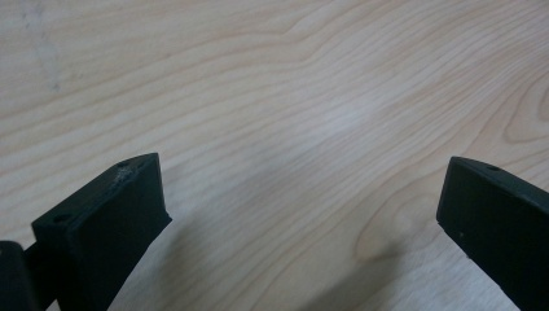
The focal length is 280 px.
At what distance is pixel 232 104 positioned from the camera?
0.14 m

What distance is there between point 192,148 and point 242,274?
0.06 m

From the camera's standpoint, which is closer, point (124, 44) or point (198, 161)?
point (198, 161)

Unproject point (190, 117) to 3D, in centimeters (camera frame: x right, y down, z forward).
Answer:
(-3.9, -1.8, 13.2)

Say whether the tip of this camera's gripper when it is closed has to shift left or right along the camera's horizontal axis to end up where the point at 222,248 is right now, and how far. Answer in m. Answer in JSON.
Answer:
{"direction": "left", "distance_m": 0.029}

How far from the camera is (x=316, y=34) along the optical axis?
16.6 cm

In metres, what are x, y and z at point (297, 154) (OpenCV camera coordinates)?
(0.010, 0.000, 0.125)

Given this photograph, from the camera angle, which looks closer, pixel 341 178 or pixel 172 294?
pixel 172 294

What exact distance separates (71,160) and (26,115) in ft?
0.12

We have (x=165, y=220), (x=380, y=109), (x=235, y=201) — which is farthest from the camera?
(x=380, y=109)

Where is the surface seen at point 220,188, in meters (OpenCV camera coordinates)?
(-0.022, 0.013, 0.115)

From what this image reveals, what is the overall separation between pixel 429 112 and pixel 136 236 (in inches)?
5.50

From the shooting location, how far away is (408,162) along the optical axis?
12.6 cm

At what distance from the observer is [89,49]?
14.9 cm

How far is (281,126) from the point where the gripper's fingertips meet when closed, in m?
0.03

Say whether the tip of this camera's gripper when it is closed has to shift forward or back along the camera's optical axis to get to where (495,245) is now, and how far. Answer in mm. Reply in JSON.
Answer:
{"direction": "back", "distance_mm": 46}

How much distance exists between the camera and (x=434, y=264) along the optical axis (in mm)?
105

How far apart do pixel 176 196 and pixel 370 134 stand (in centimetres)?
9.1

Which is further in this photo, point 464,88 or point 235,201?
point 464,88

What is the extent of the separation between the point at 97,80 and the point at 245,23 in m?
0.09

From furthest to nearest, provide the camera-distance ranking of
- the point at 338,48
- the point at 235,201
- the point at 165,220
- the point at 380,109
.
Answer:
1. the point at 338,48
2. the point at 380,109
3. the point at 235,201
4. the point at 165,220

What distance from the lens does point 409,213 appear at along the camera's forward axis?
11.4 cm

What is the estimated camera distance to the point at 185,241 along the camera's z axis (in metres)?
0.10

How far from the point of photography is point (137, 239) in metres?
0.07

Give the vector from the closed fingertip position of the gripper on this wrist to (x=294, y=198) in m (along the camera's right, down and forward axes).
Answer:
(-0.001, 0.010, 0.001)

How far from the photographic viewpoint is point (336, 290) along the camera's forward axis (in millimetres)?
99
